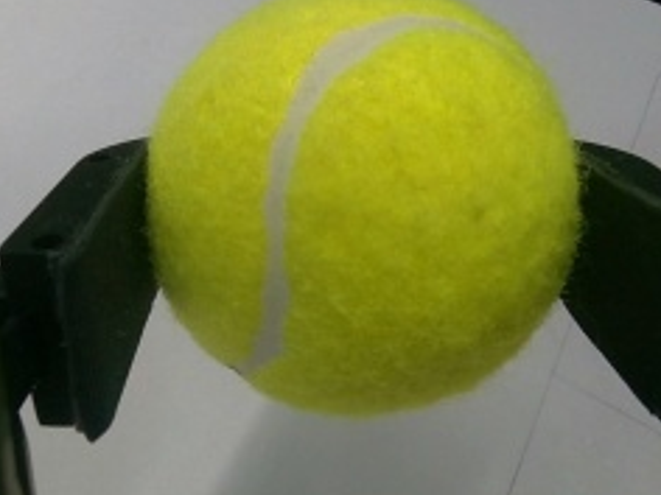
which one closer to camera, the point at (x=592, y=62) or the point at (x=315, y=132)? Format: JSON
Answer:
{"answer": "point at (x=315, y=132)"}
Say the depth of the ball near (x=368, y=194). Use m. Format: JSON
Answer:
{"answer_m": 0.076}
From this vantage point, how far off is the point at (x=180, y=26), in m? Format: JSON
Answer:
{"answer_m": 0.280}
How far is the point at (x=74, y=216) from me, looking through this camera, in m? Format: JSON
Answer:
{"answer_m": 0.080}
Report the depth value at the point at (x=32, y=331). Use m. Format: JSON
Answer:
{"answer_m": 0.076}
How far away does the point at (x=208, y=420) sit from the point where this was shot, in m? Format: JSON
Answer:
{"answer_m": 0.184}
